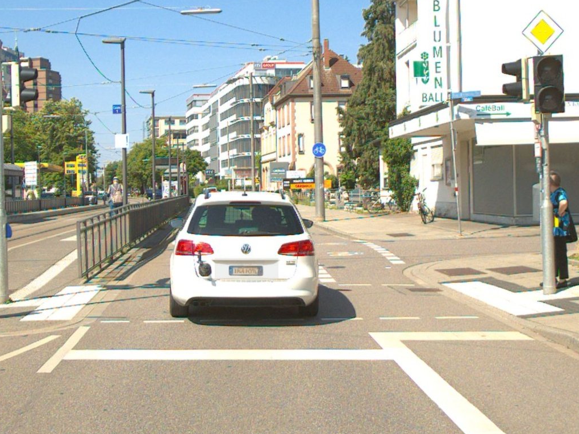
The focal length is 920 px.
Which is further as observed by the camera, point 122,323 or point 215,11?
point 215,11

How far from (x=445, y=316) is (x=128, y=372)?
181 inches

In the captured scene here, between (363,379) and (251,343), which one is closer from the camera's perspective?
(363,379)

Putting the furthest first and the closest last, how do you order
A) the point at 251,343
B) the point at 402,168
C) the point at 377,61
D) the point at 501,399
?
the point at 377,61, the point at 402,168, the point at 251,343, the point at 501,399

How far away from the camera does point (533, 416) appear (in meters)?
6.36

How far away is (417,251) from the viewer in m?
20.3

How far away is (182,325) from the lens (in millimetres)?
10168

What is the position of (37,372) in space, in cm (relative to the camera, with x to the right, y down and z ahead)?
(-210, 124, 760)

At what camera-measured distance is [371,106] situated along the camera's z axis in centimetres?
6402

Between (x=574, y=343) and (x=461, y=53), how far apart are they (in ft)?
87.7

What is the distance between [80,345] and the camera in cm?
880

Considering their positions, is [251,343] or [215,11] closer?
[251,343]

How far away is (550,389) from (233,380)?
7.97ft

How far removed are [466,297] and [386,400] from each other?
6.14 meters

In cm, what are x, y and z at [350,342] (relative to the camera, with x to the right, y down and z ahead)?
(61, 120, 933)

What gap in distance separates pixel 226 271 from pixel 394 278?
627 cm

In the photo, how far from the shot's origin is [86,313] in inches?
442

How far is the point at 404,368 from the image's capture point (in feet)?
26.5

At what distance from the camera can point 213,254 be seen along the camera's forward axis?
977 centimetres

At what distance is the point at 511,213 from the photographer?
28.4 m

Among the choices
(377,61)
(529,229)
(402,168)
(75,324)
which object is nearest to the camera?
(75,324)

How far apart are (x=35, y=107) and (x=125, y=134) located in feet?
27.3

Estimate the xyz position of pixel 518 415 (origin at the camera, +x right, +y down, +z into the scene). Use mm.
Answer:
(1563, 1292, 6424)
